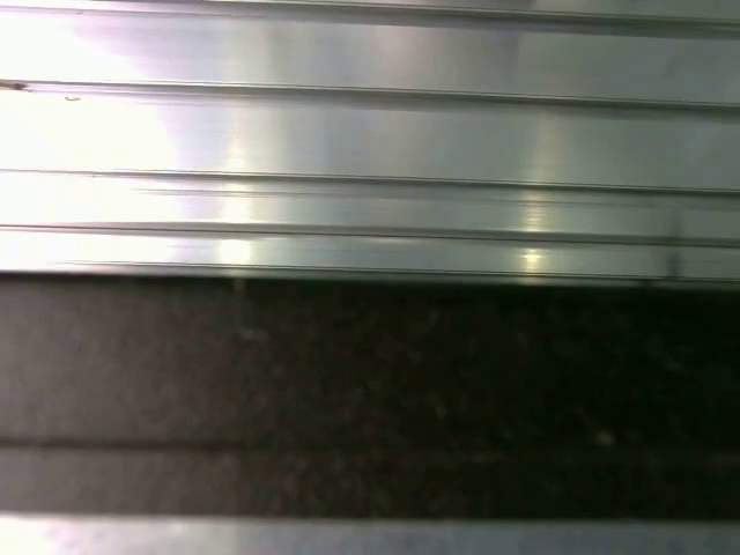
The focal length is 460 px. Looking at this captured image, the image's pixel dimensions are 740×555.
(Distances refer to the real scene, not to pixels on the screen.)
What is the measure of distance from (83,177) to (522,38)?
211 mm

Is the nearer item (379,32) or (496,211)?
(379,32)

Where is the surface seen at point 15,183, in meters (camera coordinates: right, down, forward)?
(-0.165, -0.047, 0.210)

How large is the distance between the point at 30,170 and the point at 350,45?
158mm

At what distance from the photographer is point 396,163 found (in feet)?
0.69

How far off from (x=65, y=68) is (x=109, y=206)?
6.2 cm

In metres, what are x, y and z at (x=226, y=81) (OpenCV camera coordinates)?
(-0.064, -0.090, 0.203)

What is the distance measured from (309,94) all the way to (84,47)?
0.10 meters

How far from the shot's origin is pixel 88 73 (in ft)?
0.67

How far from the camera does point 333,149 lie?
0.686ft

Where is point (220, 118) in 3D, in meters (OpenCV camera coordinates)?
(-0.067, -0.074, 0.205)

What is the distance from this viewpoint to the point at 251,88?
0.667 feet

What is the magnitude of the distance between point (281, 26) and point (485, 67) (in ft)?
0.31

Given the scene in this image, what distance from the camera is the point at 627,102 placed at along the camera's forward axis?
0.20m

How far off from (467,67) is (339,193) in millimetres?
81

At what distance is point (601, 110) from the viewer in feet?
0.68

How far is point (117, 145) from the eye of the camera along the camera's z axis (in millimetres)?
206

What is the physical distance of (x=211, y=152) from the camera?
0.21 m

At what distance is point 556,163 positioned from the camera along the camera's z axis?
0.698ft

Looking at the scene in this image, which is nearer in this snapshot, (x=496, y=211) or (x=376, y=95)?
(x=376, y=95)
